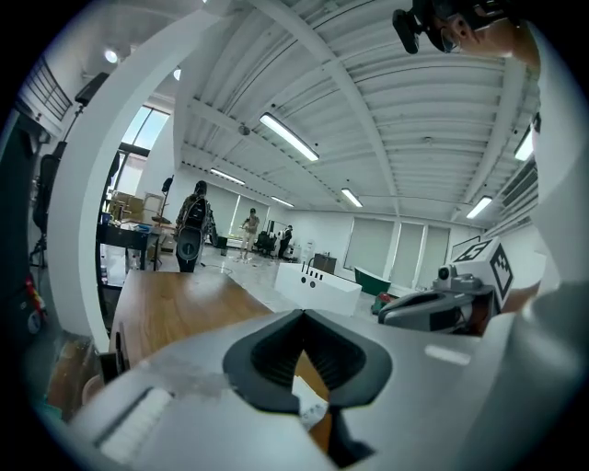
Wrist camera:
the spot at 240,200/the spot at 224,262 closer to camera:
spot at 224,262
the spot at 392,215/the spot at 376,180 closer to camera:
spot at 376,180
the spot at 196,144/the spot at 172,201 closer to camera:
spot at 196,144
